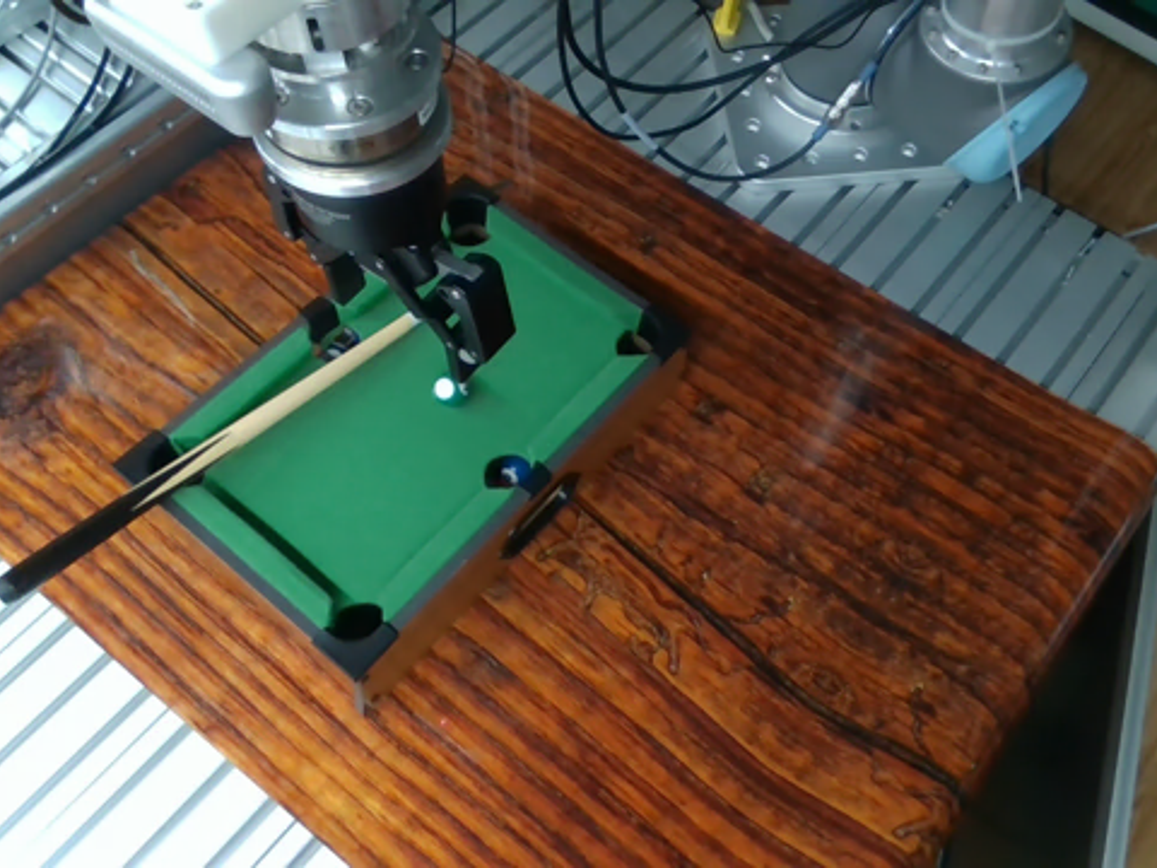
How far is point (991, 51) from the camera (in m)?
0.814
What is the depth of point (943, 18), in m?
0.827
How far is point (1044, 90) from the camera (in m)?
0.840
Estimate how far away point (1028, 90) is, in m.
0.838
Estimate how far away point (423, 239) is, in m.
0.540
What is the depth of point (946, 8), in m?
0.819
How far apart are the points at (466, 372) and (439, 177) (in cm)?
12.5
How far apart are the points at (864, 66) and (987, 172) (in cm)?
13.5
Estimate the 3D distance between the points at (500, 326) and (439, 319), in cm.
3.1
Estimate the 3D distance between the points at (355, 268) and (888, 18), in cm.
50.6
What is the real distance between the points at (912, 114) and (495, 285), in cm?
49.9
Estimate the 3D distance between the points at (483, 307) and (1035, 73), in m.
0.506
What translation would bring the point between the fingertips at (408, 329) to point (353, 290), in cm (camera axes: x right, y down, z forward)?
-3.5, -2.4, 1.1
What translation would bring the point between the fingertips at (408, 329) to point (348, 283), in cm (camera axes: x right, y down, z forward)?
-3.6, -2.7, 0.3
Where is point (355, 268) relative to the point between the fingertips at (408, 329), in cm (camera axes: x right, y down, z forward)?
-3.1, -3.5, 0.1
